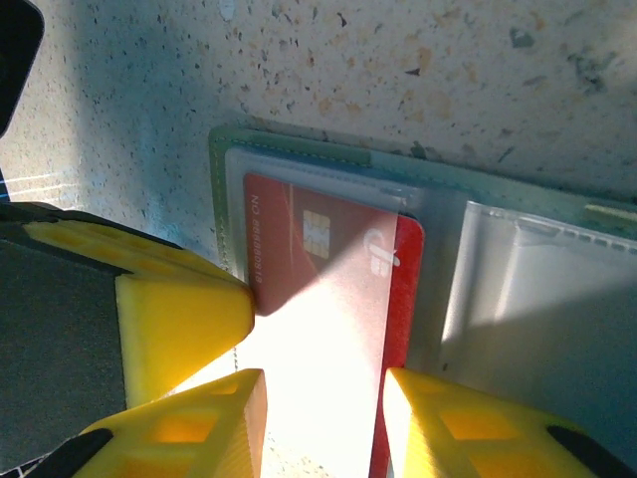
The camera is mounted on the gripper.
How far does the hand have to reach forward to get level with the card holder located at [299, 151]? The card holder located at [299, 151]: 1.4 inches.
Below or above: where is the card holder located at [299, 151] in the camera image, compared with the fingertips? The card holder located at [299, 151] appears above the fingertips in the camera image.
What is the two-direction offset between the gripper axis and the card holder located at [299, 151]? 0.3 inches left and 1.9 inches up.
